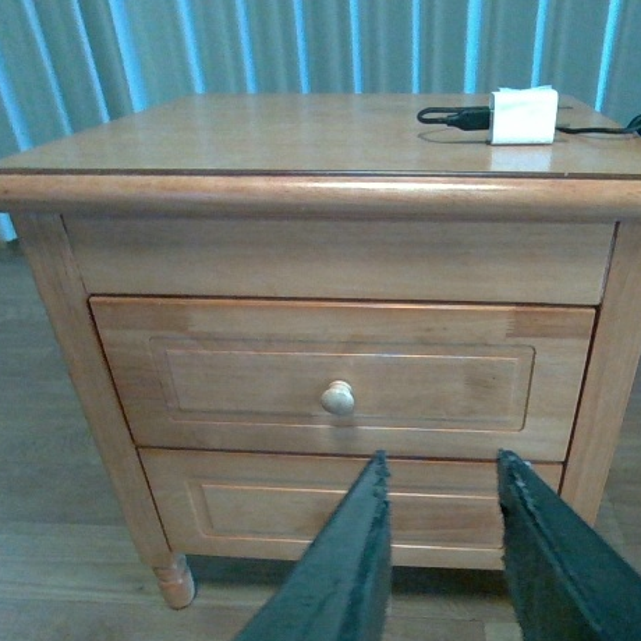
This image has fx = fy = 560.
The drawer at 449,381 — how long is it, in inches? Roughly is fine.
14 inches
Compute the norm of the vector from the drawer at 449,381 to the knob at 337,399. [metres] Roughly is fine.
0.09 metres
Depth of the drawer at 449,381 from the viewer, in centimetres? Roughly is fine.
43 centimetres
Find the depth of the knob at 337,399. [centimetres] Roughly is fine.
42 centimetres
